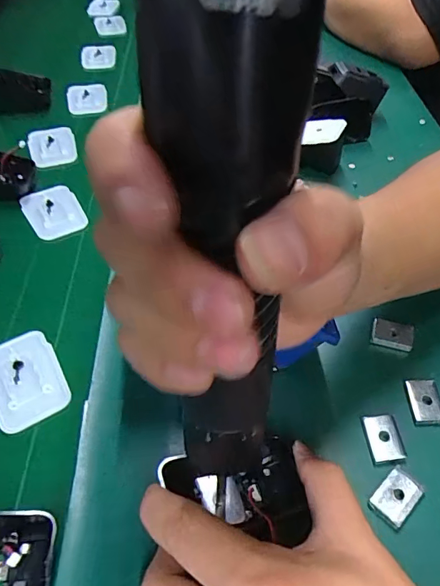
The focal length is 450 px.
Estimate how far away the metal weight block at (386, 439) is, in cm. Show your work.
Edges: (376, 415), (390, 463)
Real span ≈ 3.0 cm
Apparent span = √((390 - 376)² + (463 - 415)²) = 50 px
Distance = focal length · real span / apparent span = 450 · 3.0 / 50 = 27.0 cm
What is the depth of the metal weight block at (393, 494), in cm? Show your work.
Edges: (414, 479), (383, 518)
Real span ≈ 2.7 cm
Apparent span = √((414 - 383)² + (518 - 479)²) = 50 px
Distance = focal length · real span / apparent span = 450 · 2.7 / 50 = 24.3 cm
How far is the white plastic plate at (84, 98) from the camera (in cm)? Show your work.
Edges: (66, 99), (107, 99)
Real span ≈ 4.8 cm
Apparent span = 107 - 66 = 41 px
Distance = focal length · real span / apparent span = 450 · 4.8 / 41 = 52.7 cm
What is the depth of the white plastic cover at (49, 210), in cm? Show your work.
Edges: (30, 225), (78, 201)
Real span ≈ 4.8 cm
Apparent span = √((78 - 30)² + (225 - 201)²) = 54 px
Distance = focal length · real span / apparent span = 450 · 4.8 / 54 = 40.0 cm
